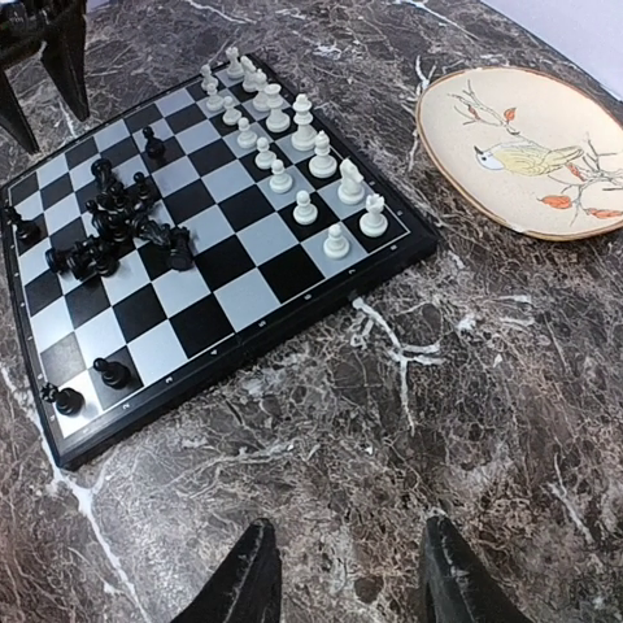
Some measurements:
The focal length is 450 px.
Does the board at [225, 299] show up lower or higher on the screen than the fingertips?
Higher.
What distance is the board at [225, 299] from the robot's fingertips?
Around 19.8 centimetres.
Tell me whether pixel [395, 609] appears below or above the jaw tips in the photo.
Below.
